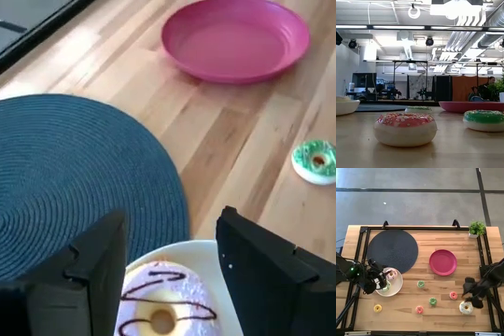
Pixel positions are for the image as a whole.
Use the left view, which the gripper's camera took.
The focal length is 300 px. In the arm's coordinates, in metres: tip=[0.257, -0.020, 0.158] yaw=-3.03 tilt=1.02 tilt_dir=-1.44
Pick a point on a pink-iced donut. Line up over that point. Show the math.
Pink-iced donut: at (161, 303)
Going straight down, the gripper lands at: (170, 319)
Offset right in the image ≈ -0.007 m
Offset up in the image ≈ 0.010 m
Image right, in the arm's axes = (cos(yaw), sin(yaw)) = (cos(-3.03), sin(-3.03)) = (-0.994, -0.111)
Image up, in the arm's axes = (-sin(yaw), cos(yaw)) = (0.111, -0.994)
Move = offset right × image right + offset up × image up = -0.007 × (-0.994, -0.111) + 0.010 × (0.111, -0.994) = (0.008, -0.009) m
Target = tip + move = (0.257, -0.020) + (0.008, -0.009) = (0.265, -0.029) m
Length of the move = √(0.008² + (-0.009)²) = 0.012 m
Already lined up (within 0.02 m)? 0.012 < 0.02, so yes
